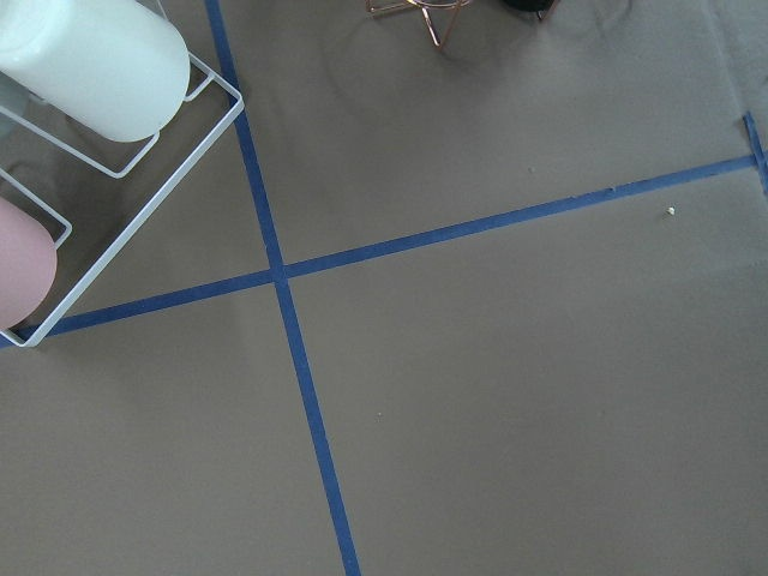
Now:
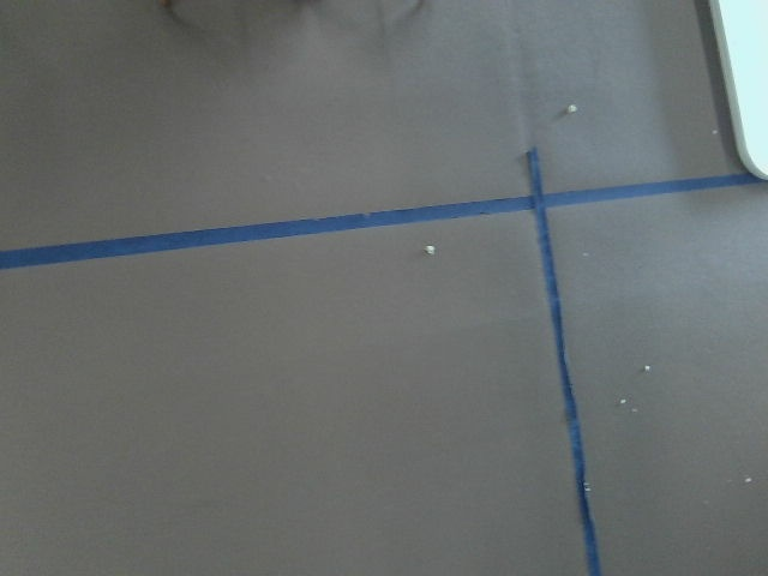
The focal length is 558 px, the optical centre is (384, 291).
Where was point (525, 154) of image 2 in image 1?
[740, 118]
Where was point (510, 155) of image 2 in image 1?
[728, 121]
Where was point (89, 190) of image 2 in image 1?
[407, 196]
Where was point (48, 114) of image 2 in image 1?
[372, 144]
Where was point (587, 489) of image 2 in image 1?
out of view
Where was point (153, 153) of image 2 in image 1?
[446, 162]
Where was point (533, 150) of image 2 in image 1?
[747, 114]
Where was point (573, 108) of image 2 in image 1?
out of view
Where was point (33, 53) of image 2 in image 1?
[356, 101]
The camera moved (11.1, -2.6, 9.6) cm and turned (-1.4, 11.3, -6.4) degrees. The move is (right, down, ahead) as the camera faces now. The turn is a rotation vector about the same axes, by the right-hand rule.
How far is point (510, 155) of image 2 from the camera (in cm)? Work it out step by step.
In image 1: (728, 121)
Lens distortion: small
Corrected for the turn = (728, 121) rotated by (1.4, -11.3, 6.4) degrees = (608, 153)
Shift in x = 608 − 510 = 98 px
Pixels from centre = 608 − 384 = 224 px
Depth = (focal length × move right − pixels from centre × move ahead) ÷ shift = (558 × 11.1 − 224 × 9.6) ÷ 98 = (6193.8 − 2150.4) ÷ 98 = 4043.4 ÷ 98 = 41.3 cm
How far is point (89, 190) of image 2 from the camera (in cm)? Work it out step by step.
In image 1: (407, 196)
Lens distortion: small
Corrected for the turn = (407, 196) rotated by (1.4, -11.3, 6.4) degrees = (308, 178)
Shift in x = 308 − 89 = 219 px
Pixels from centre = 308 − 384 = -76 px
Depth = (focal length × move right − pixels from centre × move ahead) ÷ shift = (558 × 11.1 − (-76) × 9.6) ÷ 219 = (6193.8 − (-729.6)) ÷ 219 = 6923.4 ÷ 219 = 31.6 cm
